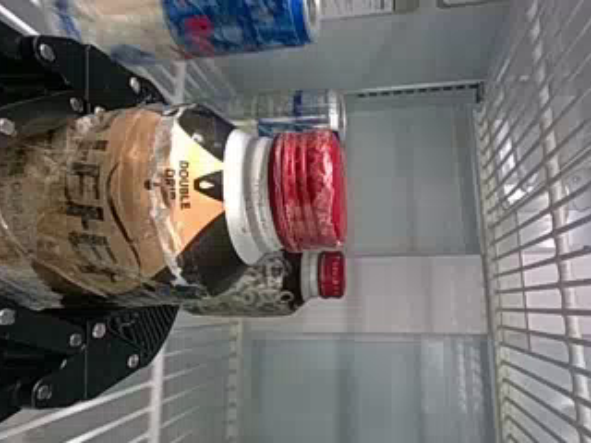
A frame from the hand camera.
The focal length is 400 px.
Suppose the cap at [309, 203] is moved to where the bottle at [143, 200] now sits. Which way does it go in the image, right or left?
left
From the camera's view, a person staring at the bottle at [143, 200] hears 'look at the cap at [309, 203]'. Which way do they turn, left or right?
right
